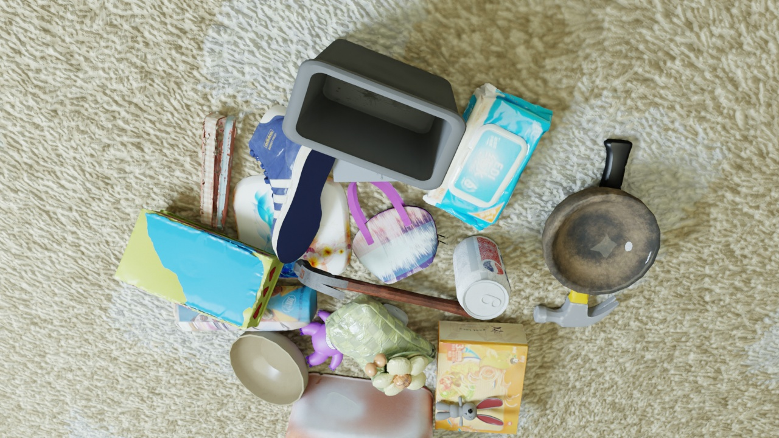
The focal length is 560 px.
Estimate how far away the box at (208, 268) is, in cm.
86.2
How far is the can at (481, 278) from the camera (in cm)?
85.2
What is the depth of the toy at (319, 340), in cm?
96.6
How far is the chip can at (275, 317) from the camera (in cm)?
93.9
